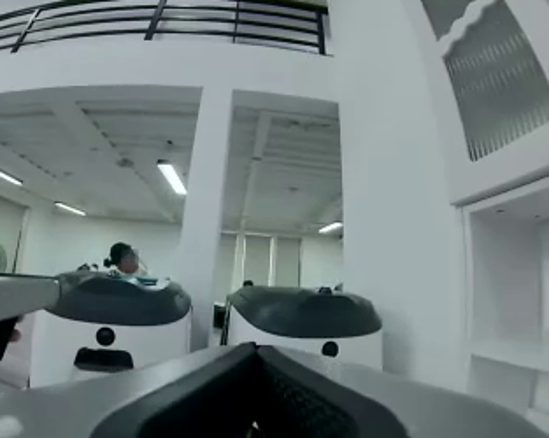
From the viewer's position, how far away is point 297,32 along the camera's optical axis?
2.077 meters

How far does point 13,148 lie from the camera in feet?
8.785

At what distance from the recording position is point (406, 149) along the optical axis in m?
0.981

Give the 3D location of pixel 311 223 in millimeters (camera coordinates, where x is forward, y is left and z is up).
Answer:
(5876, -823, -97)

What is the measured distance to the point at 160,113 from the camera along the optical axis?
2.272m

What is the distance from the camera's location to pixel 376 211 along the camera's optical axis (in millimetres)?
1200

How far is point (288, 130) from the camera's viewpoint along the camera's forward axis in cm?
259.5

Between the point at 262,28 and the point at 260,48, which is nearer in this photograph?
the point at 260,48

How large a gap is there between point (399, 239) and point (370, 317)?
14.29 inches

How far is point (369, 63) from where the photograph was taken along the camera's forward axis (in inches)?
50.82

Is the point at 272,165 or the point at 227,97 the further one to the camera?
the point at 272,165

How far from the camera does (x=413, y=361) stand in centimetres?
80.4

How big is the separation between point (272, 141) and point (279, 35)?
106.6cm

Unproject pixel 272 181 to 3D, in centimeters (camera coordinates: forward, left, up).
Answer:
(383.4, 2.3, 55.2)

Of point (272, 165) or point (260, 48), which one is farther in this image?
point (272, 165)

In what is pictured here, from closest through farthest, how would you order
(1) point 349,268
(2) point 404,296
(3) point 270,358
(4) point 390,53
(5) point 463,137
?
(3) point 270,358
(5) point 463,137
(2) point 404,296
(4) point 390,53
(1) point 349,268

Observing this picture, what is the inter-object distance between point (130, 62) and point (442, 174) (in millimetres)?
2008

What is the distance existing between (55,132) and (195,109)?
1.836 meters

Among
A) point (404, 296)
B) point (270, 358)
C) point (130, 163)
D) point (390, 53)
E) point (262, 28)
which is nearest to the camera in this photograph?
point (270, 358)

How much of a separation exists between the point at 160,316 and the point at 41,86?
2050 mm

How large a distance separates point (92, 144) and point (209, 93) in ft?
6.274

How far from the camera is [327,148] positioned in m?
2.894

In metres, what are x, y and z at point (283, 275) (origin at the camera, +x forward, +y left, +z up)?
(6.858, -0.238, -1.498)
